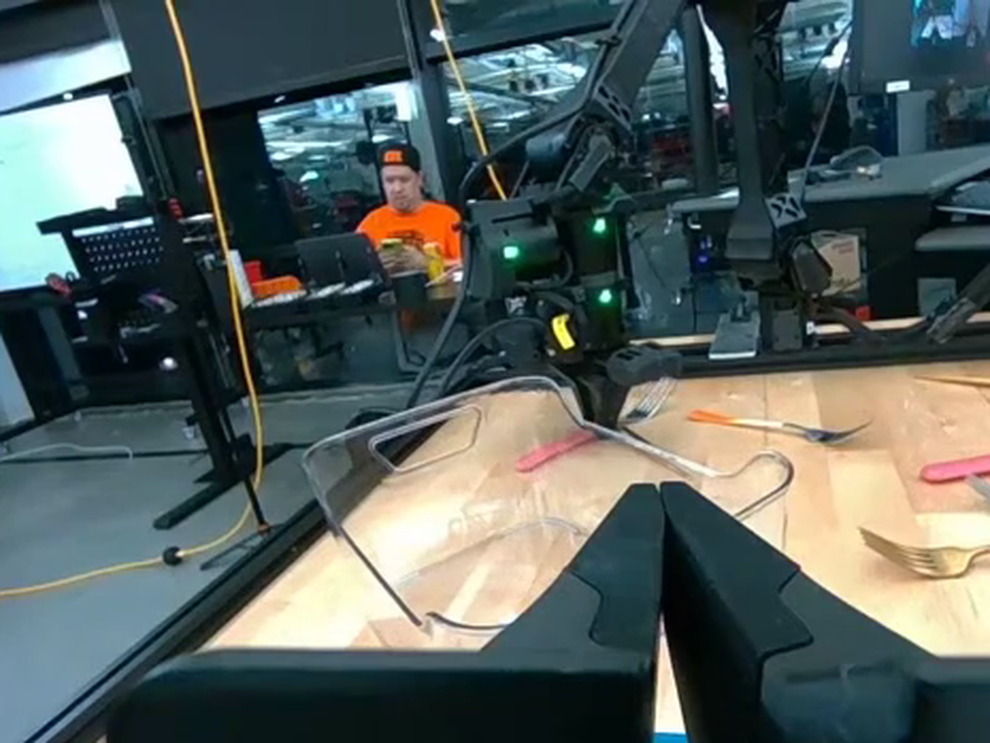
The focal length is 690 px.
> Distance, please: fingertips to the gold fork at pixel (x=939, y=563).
34.2 centimetres.
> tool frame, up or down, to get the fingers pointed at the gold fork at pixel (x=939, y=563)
Down.
